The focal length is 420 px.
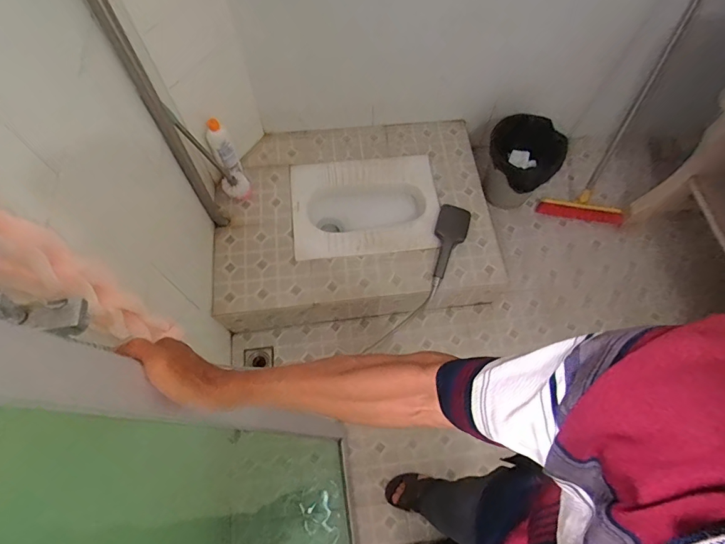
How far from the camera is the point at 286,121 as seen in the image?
151.4 cm

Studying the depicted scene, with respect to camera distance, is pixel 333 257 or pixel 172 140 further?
pixel 333 257

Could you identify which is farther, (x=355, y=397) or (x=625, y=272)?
(x=625, y=272)

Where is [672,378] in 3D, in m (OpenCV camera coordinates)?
(0.153, 0.052, 0.209)

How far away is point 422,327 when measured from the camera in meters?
1.453

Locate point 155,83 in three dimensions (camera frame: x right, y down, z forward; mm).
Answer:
(-519, -474, 1057)

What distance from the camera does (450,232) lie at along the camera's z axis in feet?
4.437

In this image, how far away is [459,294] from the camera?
53.93 inches

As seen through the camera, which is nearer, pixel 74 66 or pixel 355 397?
pixel 355 397

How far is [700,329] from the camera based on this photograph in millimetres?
213

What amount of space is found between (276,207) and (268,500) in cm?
91.9

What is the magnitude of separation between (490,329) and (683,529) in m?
1.284

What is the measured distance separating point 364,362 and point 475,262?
3.237 ft

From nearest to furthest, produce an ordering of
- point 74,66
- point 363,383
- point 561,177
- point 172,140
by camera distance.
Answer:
point 363,383, point 74,66, point 172,140, point 561,177

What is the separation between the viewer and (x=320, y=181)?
1.505 metres

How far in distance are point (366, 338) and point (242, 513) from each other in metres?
0.636

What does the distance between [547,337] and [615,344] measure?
121.9 centimetres

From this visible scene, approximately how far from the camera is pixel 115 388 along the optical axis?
361 millimetres

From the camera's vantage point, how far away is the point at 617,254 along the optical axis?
150.2cm

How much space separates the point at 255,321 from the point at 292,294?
0.175m

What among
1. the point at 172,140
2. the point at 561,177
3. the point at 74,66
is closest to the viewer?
the point at 74,66

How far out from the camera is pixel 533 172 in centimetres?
138.6

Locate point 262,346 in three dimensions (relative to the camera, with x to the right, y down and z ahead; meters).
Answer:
(-0.340, 0.253, 1.436)
